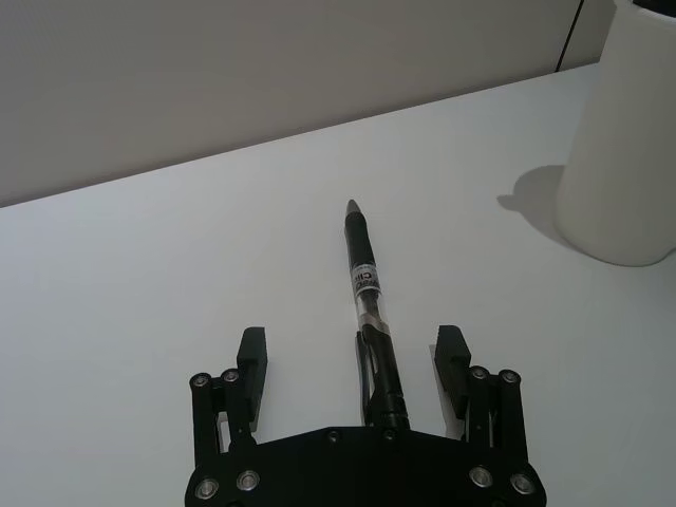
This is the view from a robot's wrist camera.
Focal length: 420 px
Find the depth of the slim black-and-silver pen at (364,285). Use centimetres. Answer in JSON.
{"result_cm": 19.2}
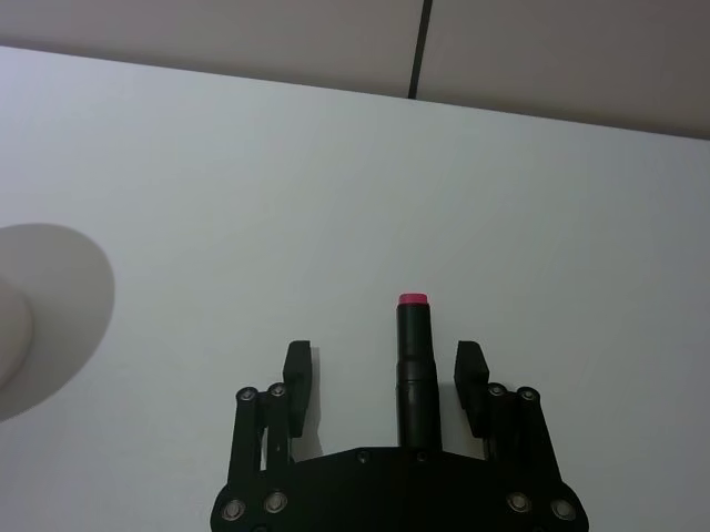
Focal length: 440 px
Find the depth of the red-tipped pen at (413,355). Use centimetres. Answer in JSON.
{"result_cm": 15.9}
